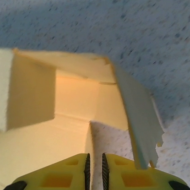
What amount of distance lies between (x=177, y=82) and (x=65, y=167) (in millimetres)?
113

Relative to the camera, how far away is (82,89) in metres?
0.175

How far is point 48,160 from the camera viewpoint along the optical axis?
193mm

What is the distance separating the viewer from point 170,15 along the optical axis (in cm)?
14.7

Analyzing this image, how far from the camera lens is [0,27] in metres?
0.229

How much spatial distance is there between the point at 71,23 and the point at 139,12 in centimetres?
6.9

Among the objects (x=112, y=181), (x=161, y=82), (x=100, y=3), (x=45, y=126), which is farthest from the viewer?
(x=45, y=126)

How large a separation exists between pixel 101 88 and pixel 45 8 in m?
0.114

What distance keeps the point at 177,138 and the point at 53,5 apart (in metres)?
0.182

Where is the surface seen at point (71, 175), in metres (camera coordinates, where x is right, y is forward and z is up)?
(-0.009, 0.067, -0.031)

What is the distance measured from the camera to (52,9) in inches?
7.71

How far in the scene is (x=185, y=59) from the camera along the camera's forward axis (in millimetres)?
142

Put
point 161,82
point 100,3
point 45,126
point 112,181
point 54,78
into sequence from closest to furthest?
point 112,181
point 54,78
point 161,82
point 100,3
point 45,126

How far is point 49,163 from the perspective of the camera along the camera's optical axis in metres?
0.193

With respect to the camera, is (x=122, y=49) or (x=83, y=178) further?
(x=122, y=49)

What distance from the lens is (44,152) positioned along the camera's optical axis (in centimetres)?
19.5

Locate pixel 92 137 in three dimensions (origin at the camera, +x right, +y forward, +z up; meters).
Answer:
(-0.003, 0.173, -0.041)

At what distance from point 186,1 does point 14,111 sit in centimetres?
15.0

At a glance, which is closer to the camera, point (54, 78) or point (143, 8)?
point (54, 78)

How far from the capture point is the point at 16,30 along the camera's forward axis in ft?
0.712

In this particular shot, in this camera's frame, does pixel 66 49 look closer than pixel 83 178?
No

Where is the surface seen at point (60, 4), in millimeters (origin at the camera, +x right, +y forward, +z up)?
(-37, 191, 97)

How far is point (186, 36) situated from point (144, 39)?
0.032m
